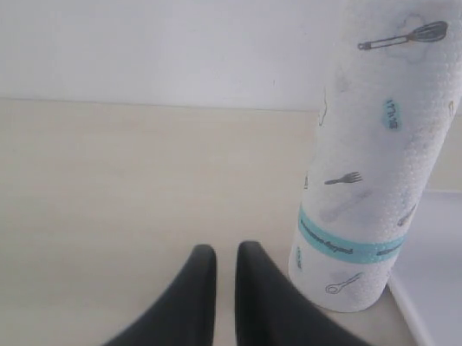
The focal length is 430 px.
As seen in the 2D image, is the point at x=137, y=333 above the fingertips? No.
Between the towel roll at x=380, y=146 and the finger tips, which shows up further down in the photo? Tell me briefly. In the photo, the finger tips appear further down.
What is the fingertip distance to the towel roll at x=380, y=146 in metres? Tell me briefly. About 0.174 meters from the towel roll at x=380, y=146.
